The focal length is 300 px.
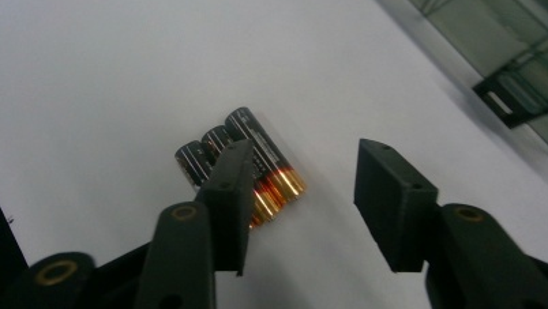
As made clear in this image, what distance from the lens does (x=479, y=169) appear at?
14.1cm

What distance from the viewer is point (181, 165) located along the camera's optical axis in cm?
13.8

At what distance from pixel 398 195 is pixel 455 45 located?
0.392 ft

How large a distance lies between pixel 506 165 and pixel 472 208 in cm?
9.7

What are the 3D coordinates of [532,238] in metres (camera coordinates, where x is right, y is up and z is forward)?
(0.118, -0.039, 0.133)

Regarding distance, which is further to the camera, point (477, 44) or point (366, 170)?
point (477, 44)

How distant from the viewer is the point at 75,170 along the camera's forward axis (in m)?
0.153

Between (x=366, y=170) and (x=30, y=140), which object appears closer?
(x=366, y=170)

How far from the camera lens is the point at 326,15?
16.1 centimetres

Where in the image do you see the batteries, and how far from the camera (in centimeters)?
(276, 169), 13.3 centimeters

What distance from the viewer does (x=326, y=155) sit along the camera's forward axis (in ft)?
0.481

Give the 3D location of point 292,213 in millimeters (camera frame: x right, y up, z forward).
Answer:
(9, -28, 142)

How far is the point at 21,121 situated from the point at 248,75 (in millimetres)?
125

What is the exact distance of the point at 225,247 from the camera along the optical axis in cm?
7.4

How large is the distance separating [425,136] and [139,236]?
0.149 meters

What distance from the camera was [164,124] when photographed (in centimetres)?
15.5

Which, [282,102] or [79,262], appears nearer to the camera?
[79,262]

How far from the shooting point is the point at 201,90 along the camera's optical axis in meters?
0.157
